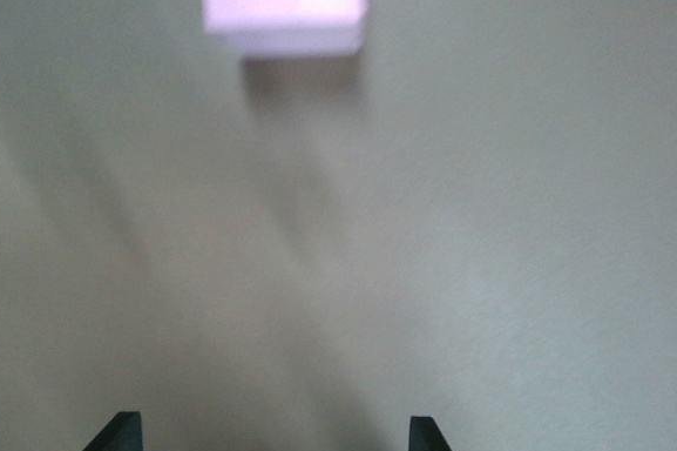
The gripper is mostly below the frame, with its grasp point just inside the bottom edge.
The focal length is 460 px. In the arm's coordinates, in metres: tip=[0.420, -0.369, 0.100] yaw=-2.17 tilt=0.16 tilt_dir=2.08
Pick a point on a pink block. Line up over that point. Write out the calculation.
Pink block: at (266, 18)
Spot straight below the gripper: (300, 330)
Gap right in the image ≈ -0.006 m
Gap up in the image ≈ 0.152 m
Image right, in the arm's axes = (cos(yaw), sin(yaw)) = (cos(-2.17), sin(-2.17)) = (-0.564, -0.826)
Image up, in the arm's axes = (-sin(yaw), cos(yaw)) = (0.826, -0.564)
Move = gap right × image right + gap up × image up = -0.006 × (-0.564, -0.826) + 0.152 × (0.826, -0.564) = (0.129, -0.081) m
Target = tip + move = (0.420, -0.369) + (0.129, -0.081) = (0.549, -0.450) m
Distance to move = √(0.129² + (-0.081)²) = 0.152 m
Lined up already (within 0.02 m)? 0.152 ≥ 0.02, so no
